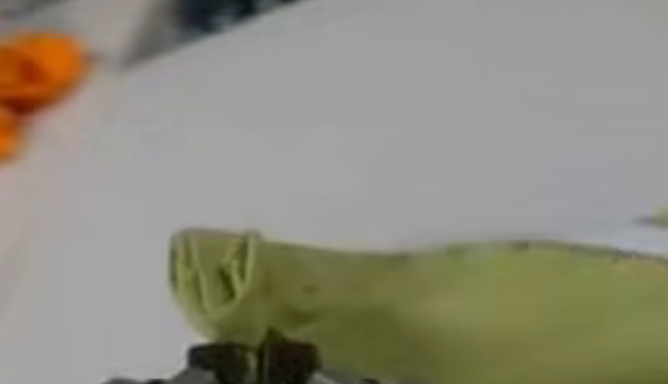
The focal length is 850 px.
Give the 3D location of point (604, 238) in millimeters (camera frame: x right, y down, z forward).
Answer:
(91, 15, 311)

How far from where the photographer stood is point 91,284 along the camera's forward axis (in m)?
0.41

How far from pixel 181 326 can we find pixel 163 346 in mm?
12

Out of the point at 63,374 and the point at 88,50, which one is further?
the point at 88,50

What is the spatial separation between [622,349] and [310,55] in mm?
296

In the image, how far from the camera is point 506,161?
1.206 ft

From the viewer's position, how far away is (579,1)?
1.471 feet

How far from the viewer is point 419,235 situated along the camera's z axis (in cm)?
34.9

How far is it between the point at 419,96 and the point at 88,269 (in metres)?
0.19

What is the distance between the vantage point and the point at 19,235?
1.579 feet

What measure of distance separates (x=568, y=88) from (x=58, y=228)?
0.28 m

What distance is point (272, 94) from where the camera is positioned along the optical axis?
497 mm

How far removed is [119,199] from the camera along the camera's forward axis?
468mm

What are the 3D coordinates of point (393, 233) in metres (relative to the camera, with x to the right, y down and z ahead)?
(0.023, 0.016, 0.357)

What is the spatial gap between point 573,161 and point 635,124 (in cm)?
2.9

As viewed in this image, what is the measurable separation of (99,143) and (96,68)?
0.15m

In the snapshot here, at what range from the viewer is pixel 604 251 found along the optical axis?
11.31 inches

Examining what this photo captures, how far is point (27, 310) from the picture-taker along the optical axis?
0.41 metres

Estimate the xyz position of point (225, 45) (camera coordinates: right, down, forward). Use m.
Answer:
(-0.077, -0.103, 0.587)
